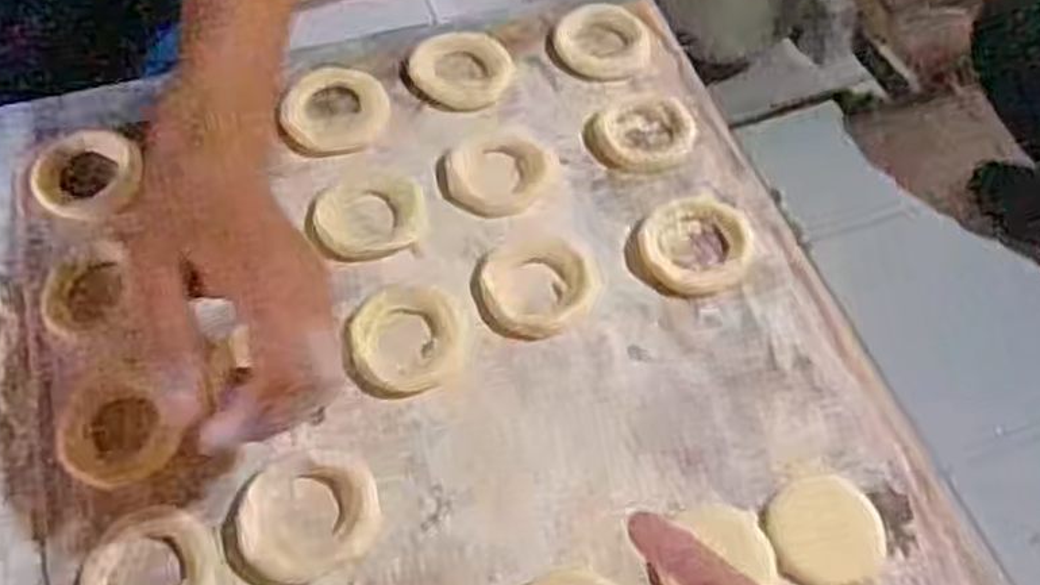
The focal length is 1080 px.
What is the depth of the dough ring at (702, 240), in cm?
62.0
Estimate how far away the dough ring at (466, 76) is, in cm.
69.7
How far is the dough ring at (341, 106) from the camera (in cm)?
68.6
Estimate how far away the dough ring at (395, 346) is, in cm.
58.9
